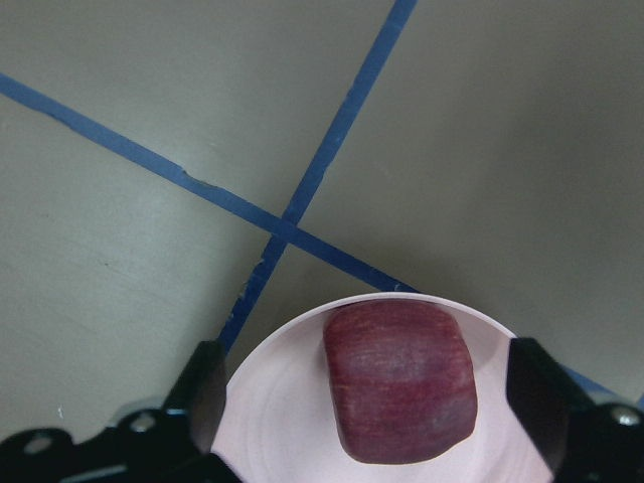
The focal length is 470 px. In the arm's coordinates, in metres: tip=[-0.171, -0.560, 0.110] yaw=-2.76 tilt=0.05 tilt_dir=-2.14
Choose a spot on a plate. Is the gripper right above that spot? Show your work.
Plate: at (278, 433)
Where the gripper would land: (347, 276)
Error right in the picture ≈ -0.041 m
Error up in the picture ≈ -0.091 m
Picture right, in the arm's axes = (cos(yaw), sin(yaw)) = (cos(-2.76), sin(-2.76)) = (-0.928, -0.372)
Picture up, in the arm's axes = (-sin(yaw), cos(yaw)) = (0.372, -0.928)
Move = error right · picture right + error up · picture up = -0.041 · (-0.928, -0.372) + (-0.091) · (0.372, -0.928) = (0.004, 0.100) m
New position = tip + move = (-0.171, -0.560) + (0.004, 0.100) = (-0.167, -0.460) m
Distance to move = √(0.004² + 0.100²) = 0.100 m
Lined up (within 0.02 m)? 0.100 ≥ 0.02, so no
